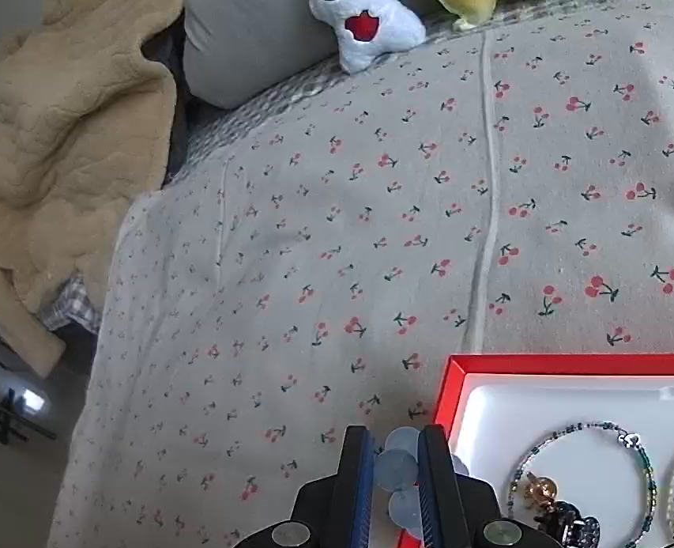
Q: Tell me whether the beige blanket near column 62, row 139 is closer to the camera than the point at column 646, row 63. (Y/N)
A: N.
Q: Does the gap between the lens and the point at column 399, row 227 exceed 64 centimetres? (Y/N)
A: N.
